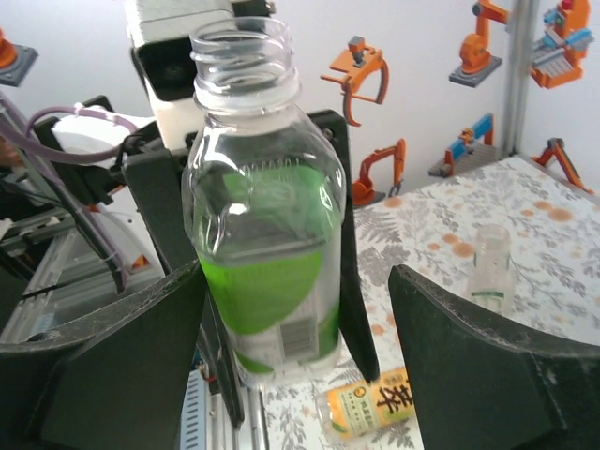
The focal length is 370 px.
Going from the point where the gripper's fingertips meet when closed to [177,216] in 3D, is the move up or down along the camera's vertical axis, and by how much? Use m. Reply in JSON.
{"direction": "up", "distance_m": 0.022}

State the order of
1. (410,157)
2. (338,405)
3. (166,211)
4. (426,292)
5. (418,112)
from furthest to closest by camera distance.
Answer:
(410,157) → (418,112) → (338,405) → (166,211) → (426,292)

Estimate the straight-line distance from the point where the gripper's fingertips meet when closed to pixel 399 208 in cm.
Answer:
73.9

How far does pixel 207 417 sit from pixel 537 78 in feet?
3.072

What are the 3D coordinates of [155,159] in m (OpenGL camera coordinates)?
(-0.063, 0.028, -0.159)

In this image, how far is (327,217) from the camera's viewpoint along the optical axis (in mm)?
117

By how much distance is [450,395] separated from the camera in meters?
0.089

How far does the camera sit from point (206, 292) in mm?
148

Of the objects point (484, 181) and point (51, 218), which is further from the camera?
point (51, 218)

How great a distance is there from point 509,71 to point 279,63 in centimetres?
91.3

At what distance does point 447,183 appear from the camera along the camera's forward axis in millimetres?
880

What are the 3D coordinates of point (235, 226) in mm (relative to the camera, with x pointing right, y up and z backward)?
(-21, -1, -116)

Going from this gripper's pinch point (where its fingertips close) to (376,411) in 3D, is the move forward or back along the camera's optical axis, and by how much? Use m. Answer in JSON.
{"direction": "forward", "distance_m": 0.319}

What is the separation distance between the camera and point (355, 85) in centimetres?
77.8

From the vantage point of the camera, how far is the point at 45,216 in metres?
1.240

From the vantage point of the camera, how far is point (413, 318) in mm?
117

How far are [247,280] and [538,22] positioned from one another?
2.979ft

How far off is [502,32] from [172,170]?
87.2cm

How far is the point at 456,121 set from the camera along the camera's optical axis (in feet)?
2.897

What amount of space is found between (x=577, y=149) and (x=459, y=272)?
38.5cm

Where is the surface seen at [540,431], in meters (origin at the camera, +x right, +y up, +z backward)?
(0.039, -0.034, -0.060)

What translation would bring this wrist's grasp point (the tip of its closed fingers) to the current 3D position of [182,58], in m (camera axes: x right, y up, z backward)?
(-0.050, 0.090, -0.009)

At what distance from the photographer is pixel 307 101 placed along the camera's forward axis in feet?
2.540

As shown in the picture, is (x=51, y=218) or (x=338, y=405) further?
(x=51, y=218)

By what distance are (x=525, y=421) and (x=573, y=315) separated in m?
0.625

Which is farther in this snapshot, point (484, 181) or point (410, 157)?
point (410, 157)

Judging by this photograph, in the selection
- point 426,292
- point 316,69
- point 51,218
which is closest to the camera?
point 426,292
